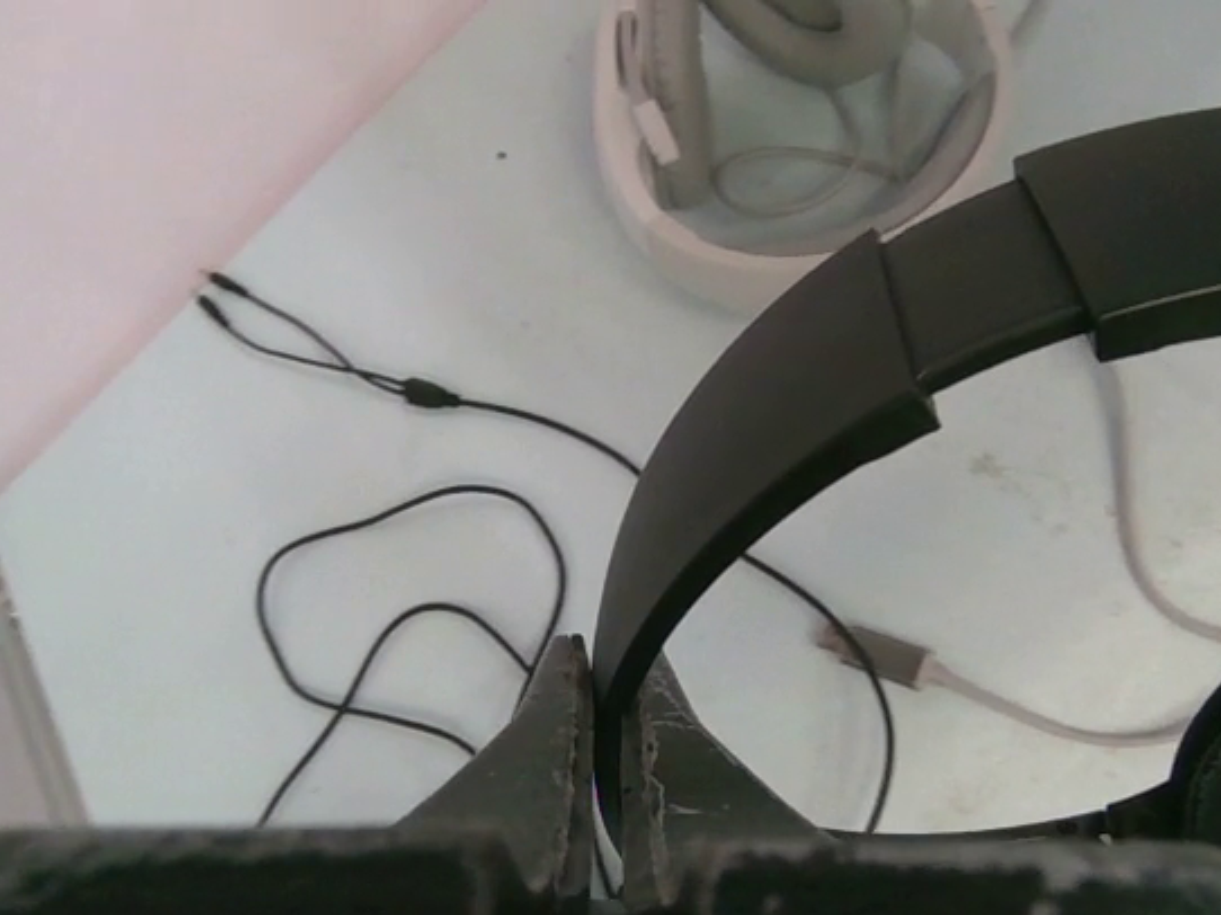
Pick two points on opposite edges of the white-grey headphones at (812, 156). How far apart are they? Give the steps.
Actual size ≈ 16.5 cm
Edges: (595, 156), (976, 156)
Apparent size = 976 − 595 = 381 px
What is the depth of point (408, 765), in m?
0.488
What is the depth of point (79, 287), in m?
0.600
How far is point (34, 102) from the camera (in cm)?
51.0
